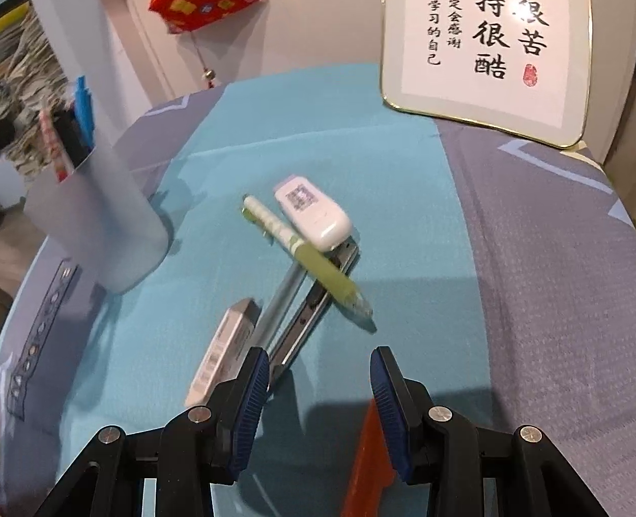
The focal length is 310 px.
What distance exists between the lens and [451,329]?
0.140 metres

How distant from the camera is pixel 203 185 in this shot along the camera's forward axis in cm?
24.7

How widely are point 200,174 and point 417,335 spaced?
222 mm

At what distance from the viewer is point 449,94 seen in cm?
23.1

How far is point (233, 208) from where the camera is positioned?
221mm

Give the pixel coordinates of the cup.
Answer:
(105,221)

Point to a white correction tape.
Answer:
[313, 216]

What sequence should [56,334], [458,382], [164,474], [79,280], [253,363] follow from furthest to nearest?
[79,280], [56,334], [458,382], [253,363], [164,474]

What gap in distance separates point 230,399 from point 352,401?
0.067m

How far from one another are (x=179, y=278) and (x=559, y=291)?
9.13 inches

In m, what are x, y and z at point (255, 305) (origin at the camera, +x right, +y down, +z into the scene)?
(-0.033, 0.024, 0.159)

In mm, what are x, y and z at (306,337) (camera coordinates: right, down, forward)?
(-6, 39, 152)

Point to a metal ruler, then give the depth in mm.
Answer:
(318,303), 155 mm

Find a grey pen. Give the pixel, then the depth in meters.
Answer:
[282,297], 0.166 meters

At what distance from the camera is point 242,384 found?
0.290ft

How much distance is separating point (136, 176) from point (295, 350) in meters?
0.270

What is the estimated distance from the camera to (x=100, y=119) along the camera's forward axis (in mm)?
620

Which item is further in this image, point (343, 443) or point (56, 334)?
point (56, 334)

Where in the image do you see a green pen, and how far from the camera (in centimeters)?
(309, 256), 15.6 centimeters

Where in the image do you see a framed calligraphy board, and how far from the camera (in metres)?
(486, 27), 0.183 metres

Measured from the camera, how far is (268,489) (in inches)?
4.28

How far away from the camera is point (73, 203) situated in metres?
0.136

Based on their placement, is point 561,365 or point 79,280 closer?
point 561,365
